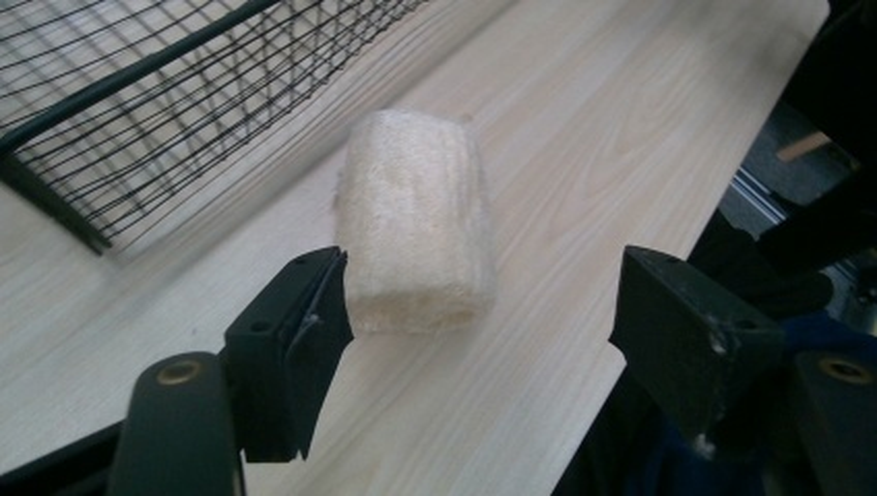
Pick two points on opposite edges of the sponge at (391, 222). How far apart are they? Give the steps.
Physical size ≈ 5.7 cm
Edge pixels: (338, 228), (487, 214)
Size in the image = √((487 - 338)² + (228 - 214)²) = 150 px
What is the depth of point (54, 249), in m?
0.176
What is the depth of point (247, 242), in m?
0.199
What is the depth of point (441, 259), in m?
0.151
